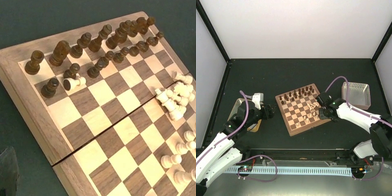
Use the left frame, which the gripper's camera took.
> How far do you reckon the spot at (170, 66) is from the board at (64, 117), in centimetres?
About 21.9 centimetres apart.
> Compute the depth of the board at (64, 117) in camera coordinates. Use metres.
The depth is 0.277 metres.
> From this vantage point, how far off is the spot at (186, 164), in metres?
Somewhere near 0.334 metres.
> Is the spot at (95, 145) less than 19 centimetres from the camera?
No.
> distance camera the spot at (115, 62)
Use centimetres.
The spot at (115, 62) sits about 34.9 centimetres away.
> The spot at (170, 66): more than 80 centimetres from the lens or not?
No.
